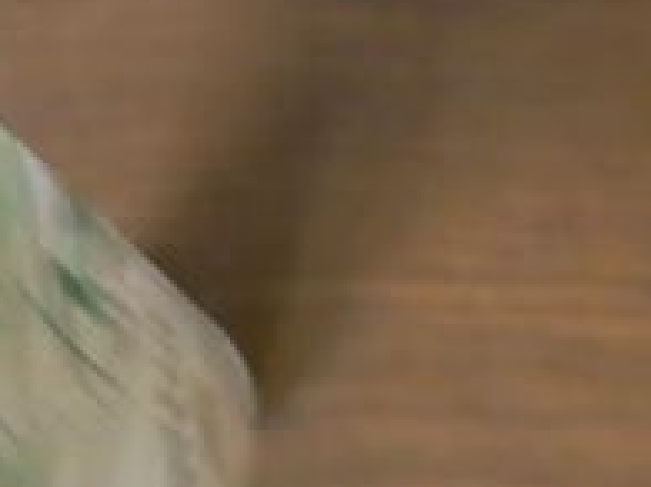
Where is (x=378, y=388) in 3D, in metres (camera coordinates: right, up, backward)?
(0.012, -0.034, -0.264)

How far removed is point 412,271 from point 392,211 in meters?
0.015

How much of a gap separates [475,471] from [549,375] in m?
0.029

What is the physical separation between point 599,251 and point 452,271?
0.118ft

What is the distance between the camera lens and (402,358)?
0.869 feet

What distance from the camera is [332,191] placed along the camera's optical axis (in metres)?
0.267

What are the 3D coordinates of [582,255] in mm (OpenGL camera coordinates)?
(61, -2, -270)

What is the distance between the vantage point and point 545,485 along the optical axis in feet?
0.868

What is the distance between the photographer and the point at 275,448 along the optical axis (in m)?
0.261

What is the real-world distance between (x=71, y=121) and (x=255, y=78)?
0.047 m

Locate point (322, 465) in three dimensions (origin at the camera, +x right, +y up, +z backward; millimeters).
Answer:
(-2, -52, -262)

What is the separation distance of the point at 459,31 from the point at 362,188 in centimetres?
4.7

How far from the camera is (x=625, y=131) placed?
27.3 centimetres

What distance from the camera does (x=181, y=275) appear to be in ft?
0.864

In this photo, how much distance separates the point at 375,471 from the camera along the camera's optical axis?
0.860 ft

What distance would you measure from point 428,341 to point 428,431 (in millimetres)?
21

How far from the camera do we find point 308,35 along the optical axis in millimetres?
271

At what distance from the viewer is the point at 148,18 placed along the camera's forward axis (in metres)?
0.268
